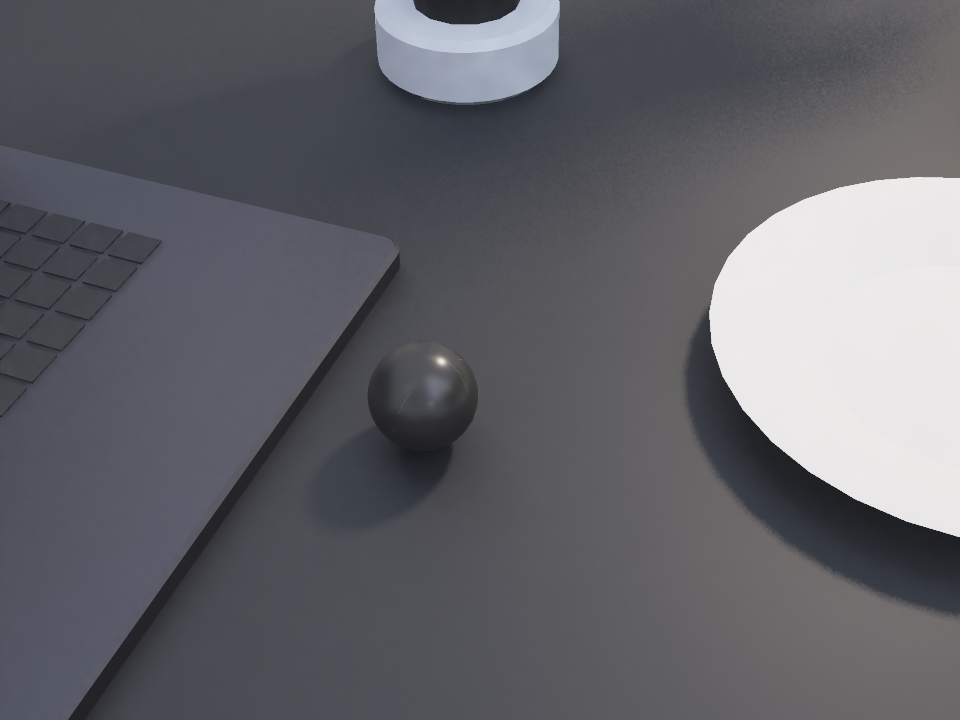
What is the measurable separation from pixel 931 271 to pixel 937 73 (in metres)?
0.165

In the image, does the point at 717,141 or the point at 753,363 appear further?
the point at 717,141

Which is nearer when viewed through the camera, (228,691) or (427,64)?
(228,691)

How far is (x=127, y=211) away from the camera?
1.986ft

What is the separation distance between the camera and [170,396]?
0.520 m

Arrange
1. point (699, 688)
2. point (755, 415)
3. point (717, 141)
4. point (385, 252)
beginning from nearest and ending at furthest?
point (699, 688) < point (755, 415) < point (385, 252) < point (717, 141)

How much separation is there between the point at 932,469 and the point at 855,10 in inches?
13.33

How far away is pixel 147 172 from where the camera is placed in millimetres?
647

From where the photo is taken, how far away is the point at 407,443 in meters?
0.497

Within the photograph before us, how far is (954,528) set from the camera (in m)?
0.460

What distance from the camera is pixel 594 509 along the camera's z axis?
1.614 ft

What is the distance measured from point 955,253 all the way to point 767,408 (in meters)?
0.136

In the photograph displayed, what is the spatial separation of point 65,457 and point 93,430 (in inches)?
0.59

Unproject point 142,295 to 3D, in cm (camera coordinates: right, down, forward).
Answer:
(-13.5, -2.6, 56.4)

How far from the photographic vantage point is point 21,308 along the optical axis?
0.558 metres

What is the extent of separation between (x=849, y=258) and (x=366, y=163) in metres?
0.222

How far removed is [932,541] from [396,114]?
332mm

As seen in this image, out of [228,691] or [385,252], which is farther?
[385,252]

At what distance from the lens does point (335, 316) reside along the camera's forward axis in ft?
1.811

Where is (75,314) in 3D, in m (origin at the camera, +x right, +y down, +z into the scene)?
(-0.159, -0.018, 0.554)

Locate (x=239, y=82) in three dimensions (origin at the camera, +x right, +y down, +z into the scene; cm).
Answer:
(-12.0, -13.9, 70.3)

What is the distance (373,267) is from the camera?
574 mm

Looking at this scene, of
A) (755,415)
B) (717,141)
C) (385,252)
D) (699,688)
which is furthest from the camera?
(717,141)
